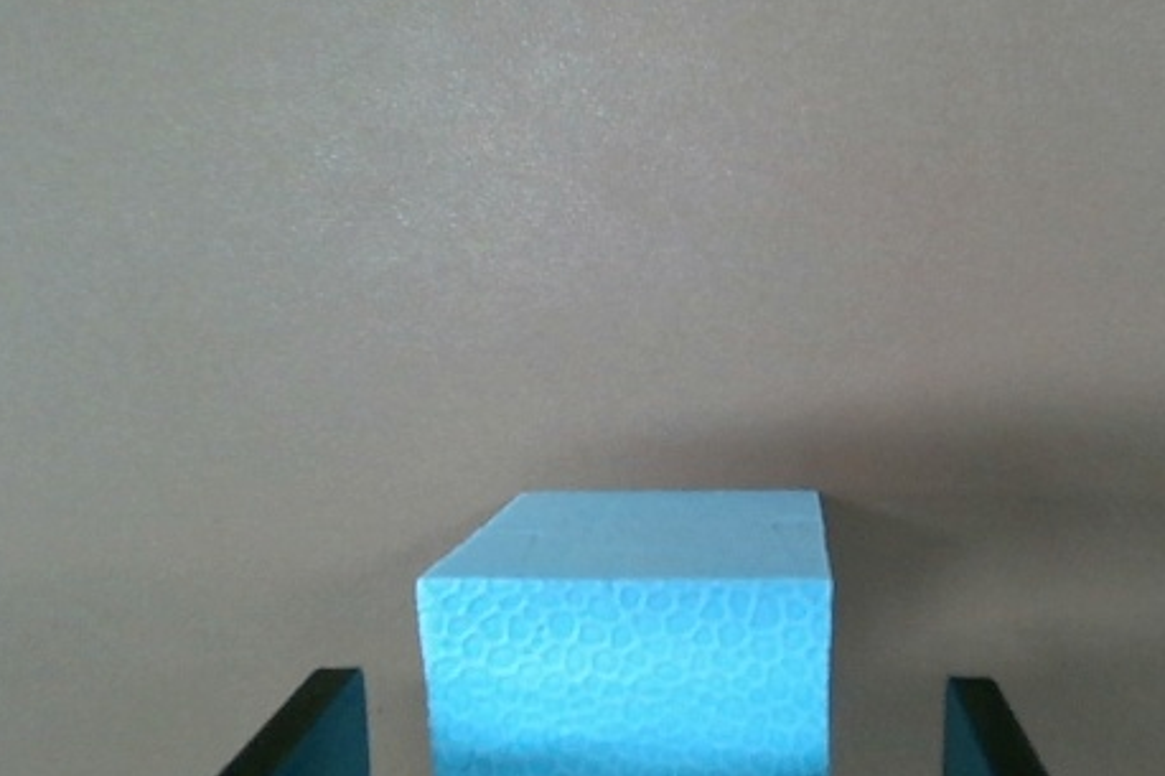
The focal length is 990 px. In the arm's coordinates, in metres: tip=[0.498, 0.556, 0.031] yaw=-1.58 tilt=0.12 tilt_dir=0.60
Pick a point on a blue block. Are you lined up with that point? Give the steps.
Blue block: pixel (629, 644)
Where the gripper would land: (664, 695)
Offset right in the picture ≈ -0.001 m
Offset up in the picture ≈ 0.018 m
Picture right, in the arm's axes = (cos(yaw), sin(yaw)) = (cos(-1.58), sin(-1.58)) = (-0.009, -1.000)
Picture up, in the arm's axes = (-sin(yaw), cos(yaw)) = (1.000, -0.009)
Move = offset right × picture right + offset up × picture up = -0.001 × (-0.009, -1.000) + 0.018 × (1.000, -0.009) = (0.018, 0.001) m
Goal = tip + move = (0.498, 0.556) + (0.018, 0.001) = (0.516, 0.557) m
Length of the move = √(0.018² + 0.001²) = 0.018 m
Lined up (within 0.02 m)? 0.018 < 0.02, so yes
